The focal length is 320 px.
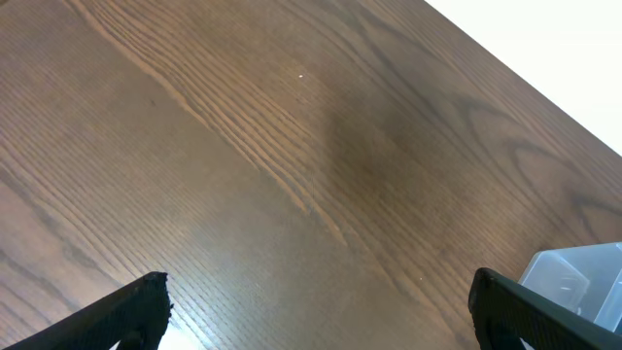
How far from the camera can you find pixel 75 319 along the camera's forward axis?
0.212 feet

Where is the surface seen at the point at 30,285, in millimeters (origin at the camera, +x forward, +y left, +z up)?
(322, 291, -113)

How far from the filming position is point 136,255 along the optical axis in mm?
340

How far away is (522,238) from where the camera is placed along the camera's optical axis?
15.75 inches

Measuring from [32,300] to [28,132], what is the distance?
0.603 feet

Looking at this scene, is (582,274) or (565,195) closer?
(582,274)

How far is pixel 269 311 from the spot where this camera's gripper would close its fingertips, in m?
0.278

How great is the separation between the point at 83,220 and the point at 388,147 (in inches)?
14.30

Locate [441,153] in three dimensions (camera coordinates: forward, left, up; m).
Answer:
(0.413, -0.168, 0.029)

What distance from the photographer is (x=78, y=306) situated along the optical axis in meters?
0.323

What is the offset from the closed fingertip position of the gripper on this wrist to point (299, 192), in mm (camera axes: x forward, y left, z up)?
(282, 15, 14)

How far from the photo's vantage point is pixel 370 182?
39.1 cm

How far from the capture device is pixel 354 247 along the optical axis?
1.217ft

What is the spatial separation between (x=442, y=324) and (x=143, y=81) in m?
0.461

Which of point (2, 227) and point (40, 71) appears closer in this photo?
point (2, 227)

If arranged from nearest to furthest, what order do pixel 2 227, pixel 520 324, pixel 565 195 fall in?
pixel 520 324, pixel 2 227, pixel 565 195

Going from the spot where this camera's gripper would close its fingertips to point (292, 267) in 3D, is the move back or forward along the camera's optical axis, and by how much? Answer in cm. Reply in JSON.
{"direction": "forward", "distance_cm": 26.2}

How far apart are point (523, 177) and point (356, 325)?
294mm

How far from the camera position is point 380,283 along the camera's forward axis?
1.199 feet

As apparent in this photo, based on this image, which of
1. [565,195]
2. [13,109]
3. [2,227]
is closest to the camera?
[2,227]

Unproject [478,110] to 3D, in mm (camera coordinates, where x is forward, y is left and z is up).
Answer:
(434, -229, 90)

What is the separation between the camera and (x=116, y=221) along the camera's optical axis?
13.59 inches

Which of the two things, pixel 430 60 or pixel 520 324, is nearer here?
pixel 520 324

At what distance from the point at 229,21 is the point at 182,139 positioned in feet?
0.567

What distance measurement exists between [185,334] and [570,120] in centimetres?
57.4

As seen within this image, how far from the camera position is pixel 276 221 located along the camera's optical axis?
0.367 meters

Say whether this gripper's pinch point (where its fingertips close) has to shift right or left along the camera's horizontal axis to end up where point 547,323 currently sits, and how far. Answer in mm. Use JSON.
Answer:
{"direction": "right", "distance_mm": 49}
